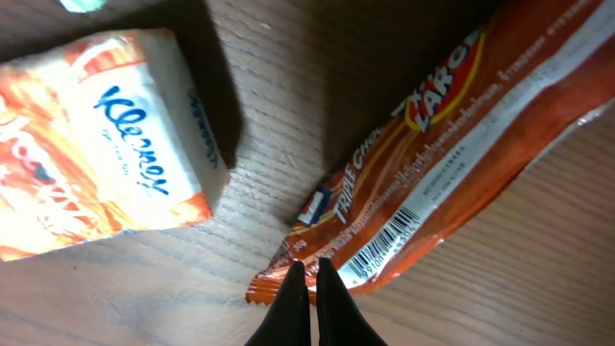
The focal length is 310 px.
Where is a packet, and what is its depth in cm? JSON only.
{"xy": [524, 77], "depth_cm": 7.4}
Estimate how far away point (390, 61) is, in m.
0.10
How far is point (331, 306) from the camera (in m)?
0.07
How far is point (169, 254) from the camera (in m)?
0.14
